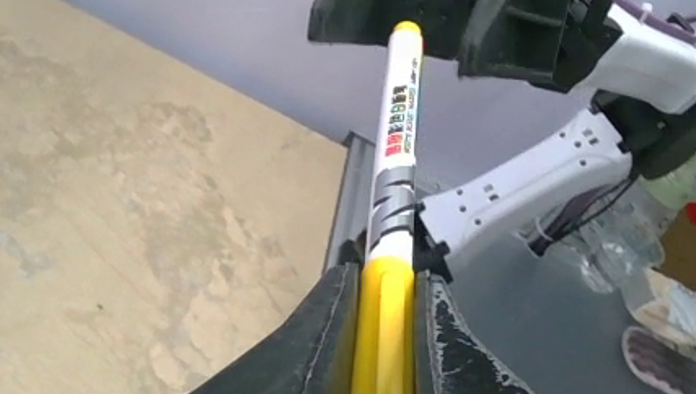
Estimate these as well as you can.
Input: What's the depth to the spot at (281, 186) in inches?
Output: 32.2
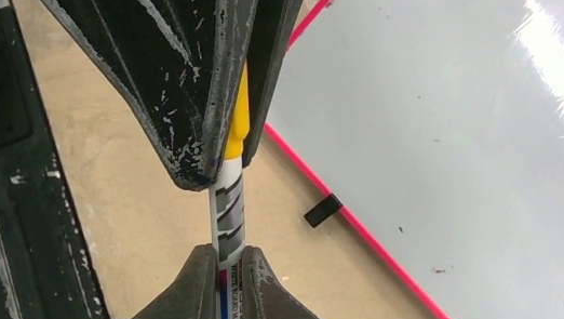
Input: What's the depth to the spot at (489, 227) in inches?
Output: 12.9
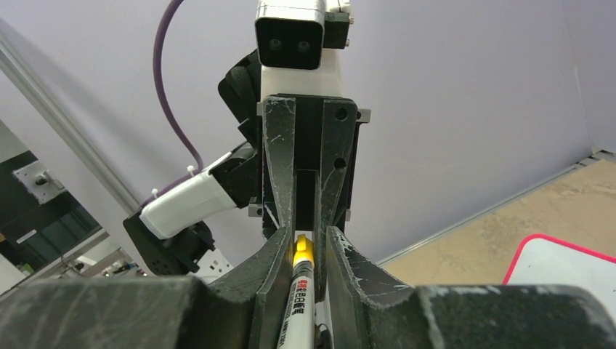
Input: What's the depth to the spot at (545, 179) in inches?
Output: 30.7
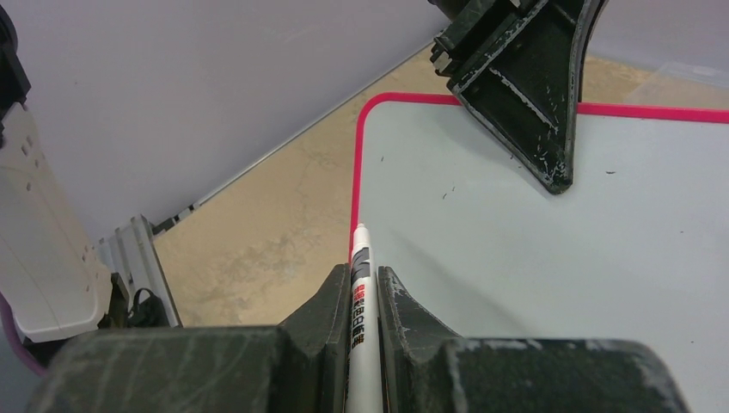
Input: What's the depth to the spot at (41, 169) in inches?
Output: 10.1
